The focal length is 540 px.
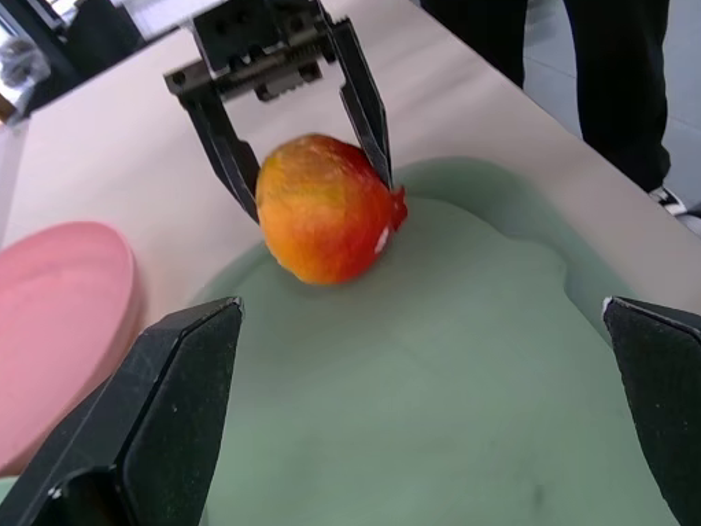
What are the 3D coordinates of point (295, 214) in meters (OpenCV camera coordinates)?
(-0.023, -0.020, 0.232)

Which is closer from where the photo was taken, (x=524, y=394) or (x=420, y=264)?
(x=524, y=394)

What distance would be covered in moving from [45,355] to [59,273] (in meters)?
0.071

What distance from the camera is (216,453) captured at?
0.087m

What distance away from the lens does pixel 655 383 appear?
0.268 feet

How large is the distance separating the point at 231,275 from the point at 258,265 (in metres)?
0.017

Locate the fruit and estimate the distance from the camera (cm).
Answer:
(329, 209), 23.4 cm

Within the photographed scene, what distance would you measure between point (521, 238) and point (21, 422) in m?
0.276

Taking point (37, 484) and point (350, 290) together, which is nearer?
point (37, 484)

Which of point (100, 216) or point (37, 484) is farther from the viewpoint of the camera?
point (100, 216)

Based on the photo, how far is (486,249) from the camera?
24.4 centimetres

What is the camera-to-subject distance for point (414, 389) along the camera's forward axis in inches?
8.41

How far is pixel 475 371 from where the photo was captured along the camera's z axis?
208 mm

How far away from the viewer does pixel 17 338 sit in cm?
35.3

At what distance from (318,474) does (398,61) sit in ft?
0.973

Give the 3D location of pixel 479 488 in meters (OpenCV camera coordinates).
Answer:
(0.044, 0.077, 0.180)

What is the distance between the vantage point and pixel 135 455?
0.200 ft

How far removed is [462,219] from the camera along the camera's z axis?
26.1 cm
